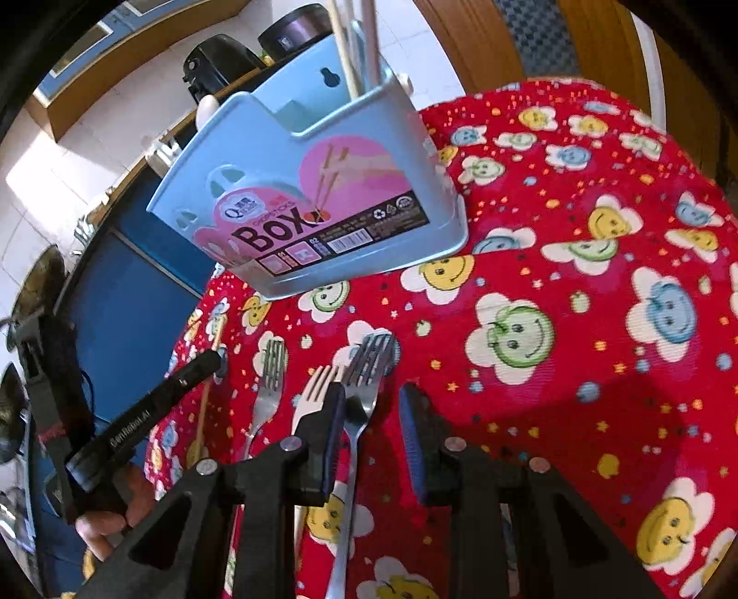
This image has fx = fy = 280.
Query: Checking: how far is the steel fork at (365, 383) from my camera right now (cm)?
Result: 13.1 cm
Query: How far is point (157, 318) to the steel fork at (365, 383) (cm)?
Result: 59.7 cm
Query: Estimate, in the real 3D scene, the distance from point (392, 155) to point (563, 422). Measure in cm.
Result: 13.4 cm
